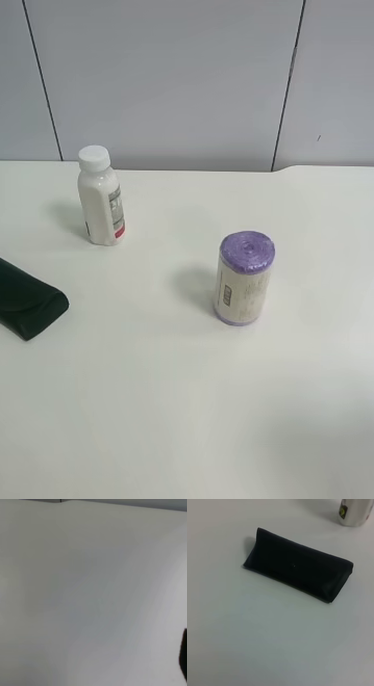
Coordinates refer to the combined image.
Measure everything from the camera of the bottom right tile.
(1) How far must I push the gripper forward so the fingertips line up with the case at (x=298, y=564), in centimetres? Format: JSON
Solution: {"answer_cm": 28.9}
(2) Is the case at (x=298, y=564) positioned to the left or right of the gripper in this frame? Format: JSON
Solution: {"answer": "right"}
